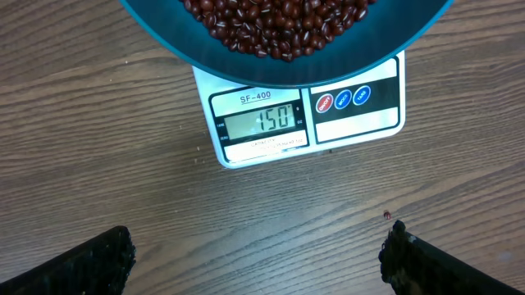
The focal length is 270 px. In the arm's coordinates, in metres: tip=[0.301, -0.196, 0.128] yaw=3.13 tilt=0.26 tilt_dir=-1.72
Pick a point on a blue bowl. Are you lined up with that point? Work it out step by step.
Blue bowl: pixel (398, 20)
Where the gripper would land: (257, 160)
Gap right in the picture ≈ 0.070 m
Gap up in the picture ≈ 0.090 m
Picture right, in the arm's axes = (cos(yaw), sin(yaw)) = (cos(3.13), sin(3.13)) = (-1.000, 0.012)
Picture up, in the arm's axes = (-sin(yaw), cos(yaw)) = (-0.012, -1.000)
Move = gap right × picture right + gap up × picture up = 0.070 × (-1.000, 0.012) + 0.090 × (-0.012, -1.000) = (-0.071, -0.089) m
Target = tip + move = (0.301, -0.196) + (-0.071, -0.089) = (0.230, -0.285) m
Length of the move = √((-0.071)² + (-0.089)²) = 0.114 m
Lined up (within 0.02 m)? 0.114 ≥ 0.02, so no
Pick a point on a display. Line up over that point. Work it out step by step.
Display: pixel (272, 119)
Where the gripper would land: (257, 160)
Gap right in the picture ≈ 0.012 m
Gap up in the picture ≈ 0.033 m
Picture right, in the arm's axes = (cos(yaw), sin(yaw)) = (cos(3.13), sin(3.13)) = (-1.000, 0.012)
Picture up, in the arm's axes = (-sin(yaw), cos(yaw)) = (-0.012, -1.000)
Move = gap right × picture right + gap up × picture up = 0.012 × (-1.000, 0.012) + 0.033 × (-0.012, -1.000) = (-0.012, -0.033) m
Target = tip + move = (0.301, -0.196) + (-0.012, -0.033) = (0.289, -0.229) m
Length of the move = √((-0.012)² + (-0.033)²) = 0.035 m
Already lined up (within 0.02 m)? 0.035 ≥ 0.02, so no
